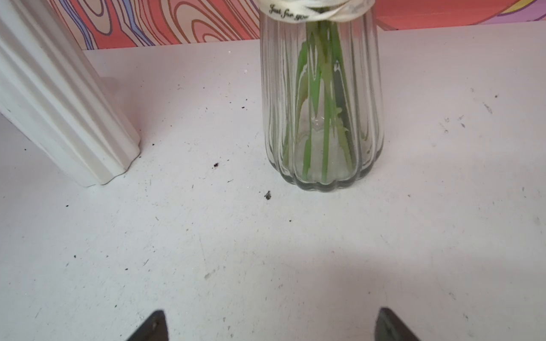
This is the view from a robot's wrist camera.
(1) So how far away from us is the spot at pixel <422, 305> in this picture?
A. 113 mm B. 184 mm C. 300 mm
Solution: B
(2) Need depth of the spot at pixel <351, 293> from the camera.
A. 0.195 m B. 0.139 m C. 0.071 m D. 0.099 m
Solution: A
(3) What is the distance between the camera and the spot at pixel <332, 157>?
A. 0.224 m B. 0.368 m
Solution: A
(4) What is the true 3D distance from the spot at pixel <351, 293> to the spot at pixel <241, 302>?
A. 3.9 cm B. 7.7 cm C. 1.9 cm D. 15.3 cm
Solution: B
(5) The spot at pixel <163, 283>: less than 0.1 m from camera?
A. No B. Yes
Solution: A
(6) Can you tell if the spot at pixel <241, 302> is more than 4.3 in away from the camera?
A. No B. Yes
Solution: B
